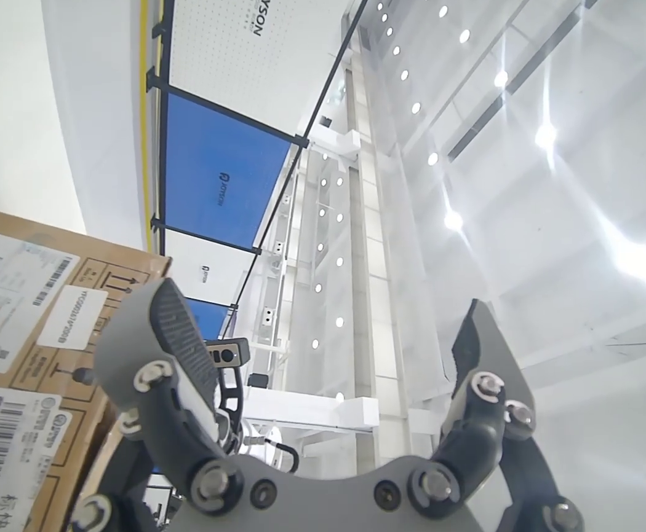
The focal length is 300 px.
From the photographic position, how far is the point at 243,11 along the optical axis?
1.888 meters

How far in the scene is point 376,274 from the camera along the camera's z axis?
219.51 inches

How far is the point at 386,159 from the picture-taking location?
6.228 meters

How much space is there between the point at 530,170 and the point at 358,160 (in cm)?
335.9

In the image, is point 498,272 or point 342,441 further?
point 342,441

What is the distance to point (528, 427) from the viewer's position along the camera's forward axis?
0.072 metres

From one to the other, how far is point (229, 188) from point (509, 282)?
11.960ft

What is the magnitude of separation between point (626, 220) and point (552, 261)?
32.15 inches

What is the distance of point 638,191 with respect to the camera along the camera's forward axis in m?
2.762

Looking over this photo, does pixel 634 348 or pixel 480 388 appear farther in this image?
pixel 634 348

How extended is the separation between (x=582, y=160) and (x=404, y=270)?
9.506ft

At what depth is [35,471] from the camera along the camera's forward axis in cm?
14.3

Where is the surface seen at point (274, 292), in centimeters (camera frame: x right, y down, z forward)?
(-106.0, 58.3, 652.6)

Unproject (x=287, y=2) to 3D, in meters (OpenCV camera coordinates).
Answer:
(-0.222, -1.628, 1.845)

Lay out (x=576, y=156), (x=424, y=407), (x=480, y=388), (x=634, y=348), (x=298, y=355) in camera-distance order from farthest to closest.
(x=298, y=355)
(x=424, y=407)
(x=576, y=156)
(x=634, y=348)
(x=480, y=388)

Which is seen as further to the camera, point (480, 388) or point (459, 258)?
point (459, 258)

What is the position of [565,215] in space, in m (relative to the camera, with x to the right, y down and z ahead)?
(2.834, -0.602, 3.369)

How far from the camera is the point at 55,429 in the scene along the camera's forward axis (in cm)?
15.8

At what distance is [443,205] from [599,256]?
2.331 m

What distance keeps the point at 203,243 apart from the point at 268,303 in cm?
306.9

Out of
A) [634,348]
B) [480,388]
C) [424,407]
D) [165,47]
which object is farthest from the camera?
[424,407]

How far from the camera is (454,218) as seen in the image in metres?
4.703

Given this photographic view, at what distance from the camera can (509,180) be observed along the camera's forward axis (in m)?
4.015
